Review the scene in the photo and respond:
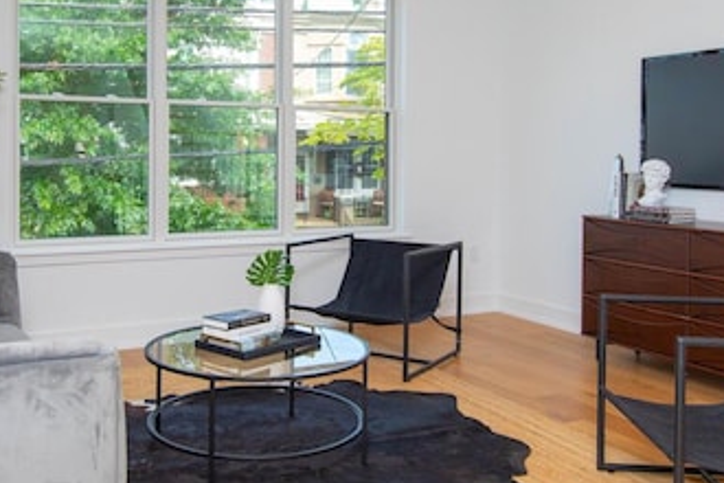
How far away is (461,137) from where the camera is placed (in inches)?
242

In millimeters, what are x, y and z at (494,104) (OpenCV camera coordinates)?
(992, -1040, 6250)

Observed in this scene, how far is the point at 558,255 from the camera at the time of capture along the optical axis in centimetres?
588

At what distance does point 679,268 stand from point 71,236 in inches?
133

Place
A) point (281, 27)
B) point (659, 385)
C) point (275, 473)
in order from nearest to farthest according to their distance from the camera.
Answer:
point (275, 473)
point (659, 385)
point (281, 27)

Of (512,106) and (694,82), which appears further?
(512,106)

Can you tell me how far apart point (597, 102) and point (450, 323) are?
1.79 m

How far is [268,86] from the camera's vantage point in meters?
5.42

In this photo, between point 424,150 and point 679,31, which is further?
point 424,150

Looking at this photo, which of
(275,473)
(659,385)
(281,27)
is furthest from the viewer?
(281,27)

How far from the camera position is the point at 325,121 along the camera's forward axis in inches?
224

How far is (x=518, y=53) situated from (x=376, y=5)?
112 centimetres

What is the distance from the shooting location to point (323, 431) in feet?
11.9

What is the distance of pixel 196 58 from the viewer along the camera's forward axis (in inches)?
200

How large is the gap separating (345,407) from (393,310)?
0.85 metres

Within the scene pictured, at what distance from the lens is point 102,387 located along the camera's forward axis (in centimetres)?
202

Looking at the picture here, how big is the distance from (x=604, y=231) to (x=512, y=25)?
195cm

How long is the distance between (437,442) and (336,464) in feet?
1.61

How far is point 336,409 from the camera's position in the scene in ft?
12.9

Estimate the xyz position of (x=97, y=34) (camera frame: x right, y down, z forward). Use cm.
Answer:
(-158, -124, 474)

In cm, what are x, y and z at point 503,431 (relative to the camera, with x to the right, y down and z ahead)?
(60, 81, 370)

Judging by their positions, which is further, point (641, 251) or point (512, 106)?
point (512, 106)

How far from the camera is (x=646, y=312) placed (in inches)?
185
